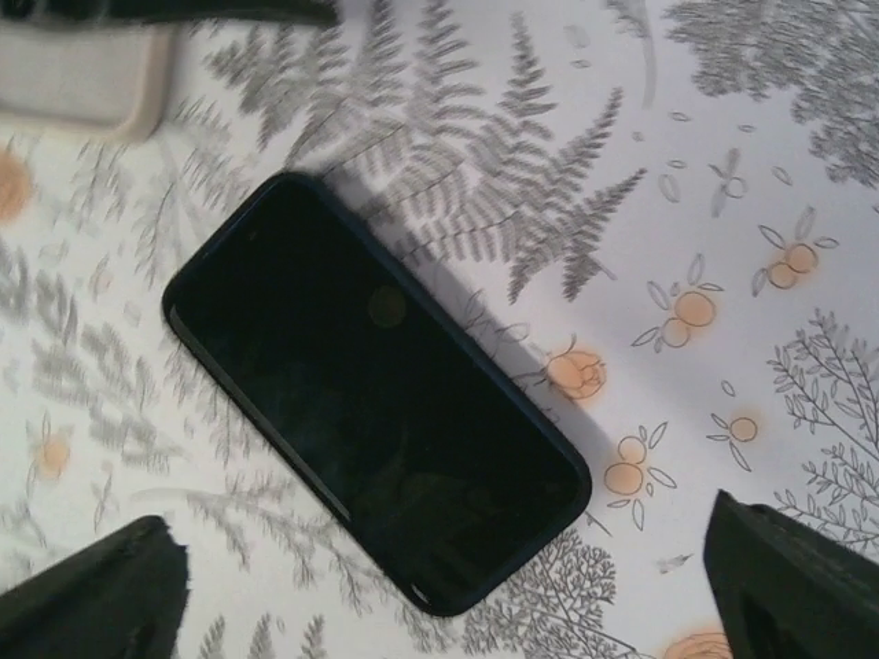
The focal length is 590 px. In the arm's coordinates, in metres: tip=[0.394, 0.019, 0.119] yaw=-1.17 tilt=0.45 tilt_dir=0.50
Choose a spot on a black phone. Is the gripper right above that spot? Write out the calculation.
Black phone: pixel (431, 456)
Going straight down, the gripper lands at: (476, 436)
Gap right in the picture: about -0.016 m
Gap up in the picture: about -0.006 m
Picture right, in the arm's axes = (cos(yaw), sin(yaw)) = (cos(-1.17), sin(-1.17)) = (0.390, -0.921)
Picture up, in the arm's axes = (-sin(yaw), cos(yaw)) = (0.921, 0.390)
Move = gap right * picture right + gap up * picture up = -0.016 * (0.390, -0.921) + (-0.006) * (0.921, 0.390) = (-0.012, 0.012) m
New position = tip + move = (0.394, 0.019) + (-0.012, 0.012) = (0.382, 0.031) m
Distance to move = sqrt((-0.012)^2 + 0.012^2) = 0.017 m
Lined up (within 0.02 m)? 0.017 < 0.02, so yes
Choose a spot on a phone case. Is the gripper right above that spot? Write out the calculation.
Phone case: pixel (76, 81)
Going straight down, the gripper lands at: (476, 436)
Gap right in the picture: about -0.147 m
Gap up in the picture: about 0.130 m
Picture right, in the arm's axes = (cos(yaw), sin(yaw)) = (cos(-1.17), sin(-1.17)) = (0.390, -0.921)
Picture up, in the arm's axes = (-sin(yaw), cos(yaw)) = (0.921, 0.390)
Move = gap right * picture right + gap up * picture up = -0.147 * (0.390, -0.921) + 0.130 * (0.921, 0.390) = (0.062, 0.186) m
New position = tip + move = (0.394, 0.019) + (0.062, 0.186) = (0.456, 0.205) m
Distance to move = sqrt(0.062^2 + 0.186^2) = 0.196 m
Lined up (within 0.02 m)? 0.196 >= 0.02, so no
